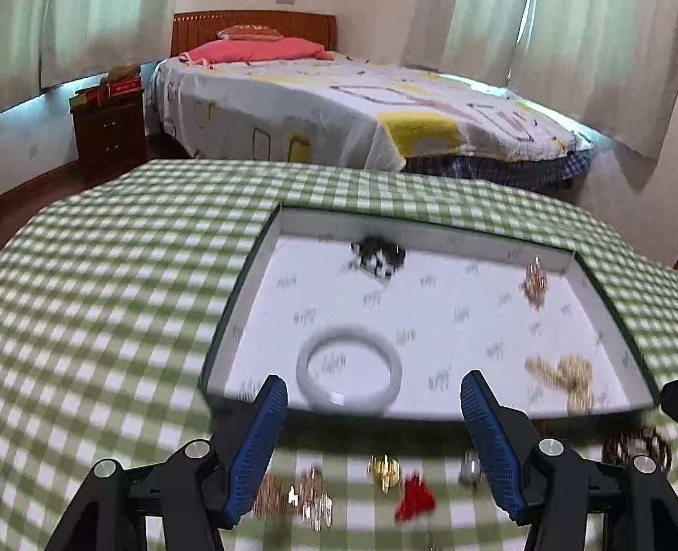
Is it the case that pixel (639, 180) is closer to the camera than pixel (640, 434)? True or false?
False
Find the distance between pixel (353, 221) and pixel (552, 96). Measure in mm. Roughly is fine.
~1667 mm
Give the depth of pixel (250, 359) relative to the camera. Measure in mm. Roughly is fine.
~224 mm
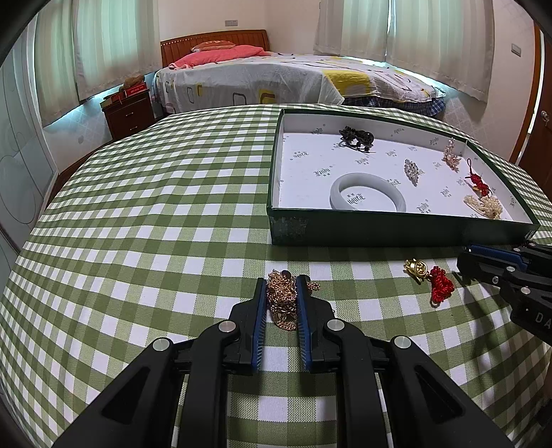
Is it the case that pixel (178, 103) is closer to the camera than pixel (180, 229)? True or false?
False
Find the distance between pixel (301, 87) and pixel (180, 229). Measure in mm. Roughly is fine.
~556 mm
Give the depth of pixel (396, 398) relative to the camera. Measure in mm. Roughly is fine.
~43 mm
